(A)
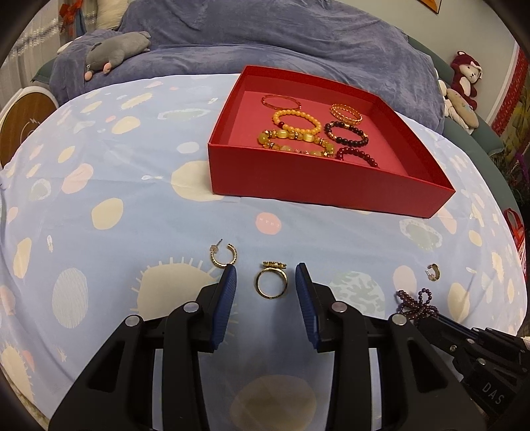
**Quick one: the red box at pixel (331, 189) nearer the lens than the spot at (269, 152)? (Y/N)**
N

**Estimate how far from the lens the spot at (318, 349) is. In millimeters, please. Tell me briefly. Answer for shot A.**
Looks like 63 mm.

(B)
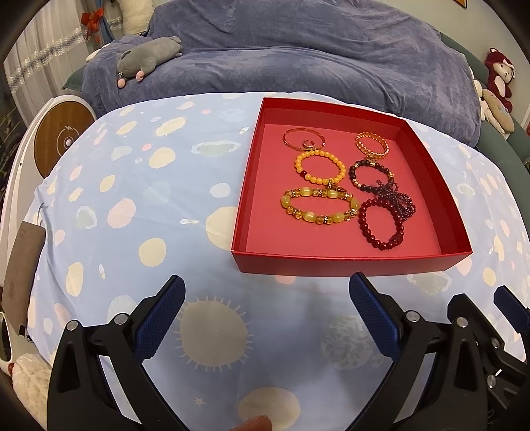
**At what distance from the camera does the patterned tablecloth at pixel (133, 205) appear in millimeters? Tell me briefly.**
Somewhere near 222 mm.

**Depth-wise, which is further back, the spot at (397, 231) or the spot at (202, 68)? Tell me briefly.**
The spot at (202, 68) is further away.

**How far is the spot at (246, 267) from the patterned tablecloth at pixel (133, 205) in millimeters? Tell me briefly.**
Roughly 172 mm in a straight line.

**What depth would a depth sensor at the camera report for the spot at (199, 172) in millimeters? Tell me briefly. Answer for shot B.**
It's 250 mm away.

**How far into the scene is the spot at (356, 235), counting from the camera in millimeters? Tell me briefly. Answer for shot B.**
I'd say 197 mm.

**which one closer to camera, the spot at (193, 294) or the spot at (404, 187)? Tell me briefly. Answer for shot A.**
The spot at (193, 294), I think.

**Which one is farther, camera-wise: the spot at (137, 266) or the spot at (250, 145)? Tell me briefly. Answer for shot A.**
The farther one is the spot at (250, 145).

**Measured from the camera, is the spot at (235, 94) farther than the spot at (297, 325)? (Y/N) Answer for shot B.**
Y

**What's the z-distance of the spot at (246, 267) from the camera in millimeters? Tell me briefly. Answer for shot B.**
Estimated at 169 mm.

